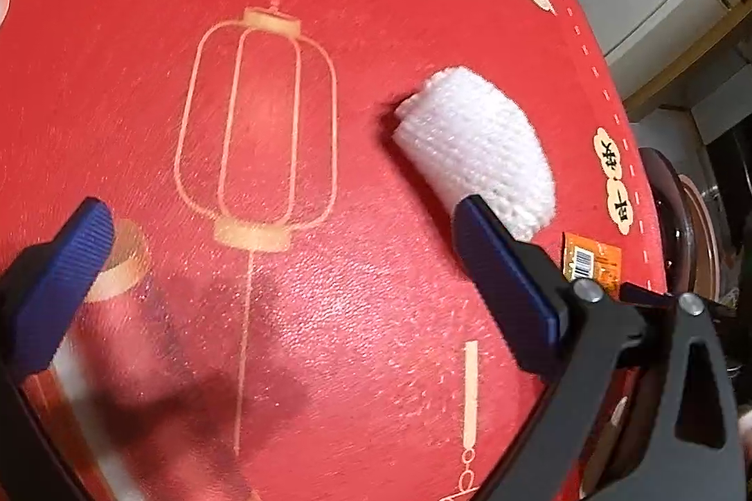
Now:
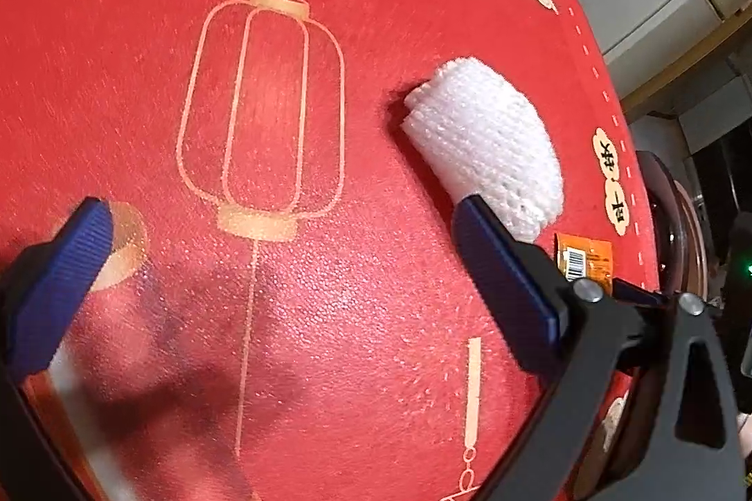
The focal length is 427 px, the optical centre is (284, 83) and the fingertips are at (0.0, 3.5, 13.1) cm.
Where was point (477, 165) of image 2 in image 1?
[467, 173]
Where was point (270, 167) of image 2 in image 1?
[264, 181]
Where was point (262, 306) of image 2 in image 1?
[258, 313]
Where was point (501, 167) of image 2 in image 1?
[491, 174]
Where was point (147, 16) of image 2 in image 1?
[143, 41]
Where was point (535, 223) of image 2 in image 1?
[527, 228]
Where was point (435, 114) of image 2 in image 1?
[424, 124]
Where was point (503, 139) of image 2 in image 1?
[492, 146]
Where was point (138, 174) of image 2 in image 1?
[138, 191]
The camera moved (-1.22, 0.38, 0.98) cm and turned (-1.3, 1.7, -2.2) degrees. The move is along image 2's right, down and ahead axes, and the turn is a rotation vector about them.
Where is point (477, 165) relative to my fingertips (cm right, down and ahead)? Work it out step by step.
Match in image 1: (467, 173)
Lens distortion: too large to triangulate
Estimated depth ≈ 21.3 cm
Right of the camera ≈ 10.6 cm
Down from the camera ≈ 4.5 cm
Offset = (right, down, depth) − fingertips = (10.6, 4.5, 21.3) − (0.0, 3.5, 13.1) = (10.6, 1.0, 8.2) cm
Between the fingers? no
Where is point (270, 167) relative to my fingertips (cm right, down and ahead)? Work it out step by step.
Match in image 1: (264, 181)
Lens distortion: small
With the camera's turn undone = (264, 181) rotated by (1.3, -1.7, 2.2) degrees = (248, 170)
Parallax in x = 248 − 270 = -22 px
Pixels from centre = 248 − 284 = -36 px
Depth = (focal length × move right − pixels from centre × move ahead) / parallax = (427 × (-1.22) − (-36) × 0.98) / (-22) = (-520.94 − (-35.28)) / (-22) = -485.66 / (-22) = 22.1 cm
Right of the camera = (x − centre x) × depth / focal length = (270 − 284) × 22.1 / 427 = -0.7 cm
Down from the camera = (y − centre y) × depth / focal length = (167 − 83) × 22.1 / 427 = 4.3 cm
Offset = (right, down, depth) − fingertips = (-0.7, 4.3, 22.1) − (0.0, 3.5, 13.1) = (-0.7, 0.8, 9.0) cm
Between the fingers? no
